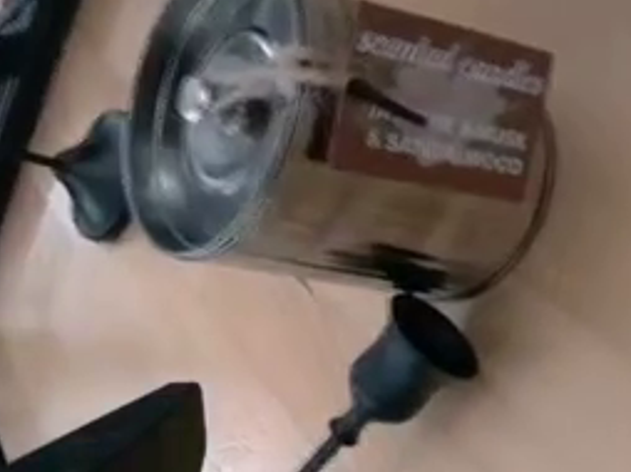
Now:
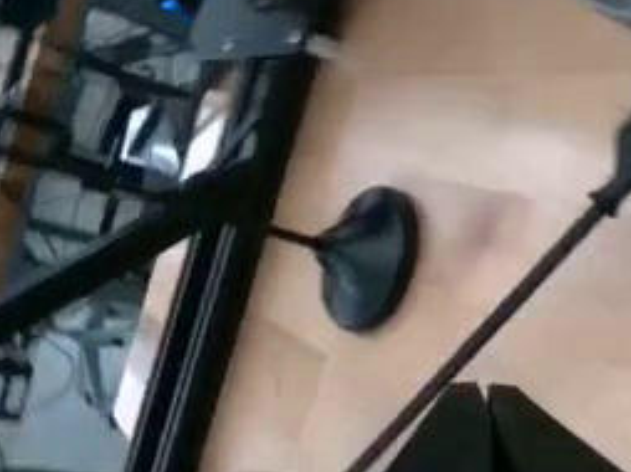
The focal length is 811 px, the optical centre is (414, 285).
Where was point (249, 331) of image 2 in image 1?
[23, 192]
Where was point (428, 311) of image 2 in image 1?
[142, 247]
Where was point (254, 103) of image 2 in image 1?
out of view
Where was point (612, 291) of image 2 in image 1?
[248, 297]
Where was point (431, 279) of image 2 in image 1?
hidden
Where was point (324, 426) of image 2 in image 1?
[65, 308]
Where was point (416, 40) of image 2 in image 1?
out of view
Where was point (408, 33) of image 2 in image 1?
out of view
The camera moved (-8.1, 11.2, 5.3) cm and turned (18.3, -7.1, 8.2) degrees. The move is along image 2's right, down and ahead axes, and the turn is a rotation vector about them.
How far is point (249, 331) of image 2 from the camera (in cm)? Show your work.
Same point in image 1: (23, 192)
Lens distortion: small
With the camera's turn undone = (23, 192) rotated by (-18.3, 7.1, -8.2) degrees = (142, 500)
Disparity in y = 500 - 331 = 169 px
Pixels from centre = 500 - 285 = 215 px
Depth = (focal length * move down - pixels from centre * move ahead) / disparity = (811 * 11.2 - 215 * 5.3) / 169 = (9083.2 - 1139.5) / 169 = 7943.7 / 169 = 47.0 cm
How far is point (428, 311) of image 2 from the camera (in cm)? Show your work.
Same point in image 1: (142, 247)
Lens distortion: small
With the camera's turn undone = (142, 247) rotated by (-18.3, 7.1, -8.2) degrees = (257, 541)
Disparity in y = 541 - 311 = 230 px
Pixels from centre = 541 - 285 = 256 px
Depth = (focal length * move down - pixels from centre * move ahead) / disparity = (811 * 11.2 - 256 * 5.3) / 230 = (9083.2 - 1356.8) / 230 = 7726.4 / 230 = 33.6 cm
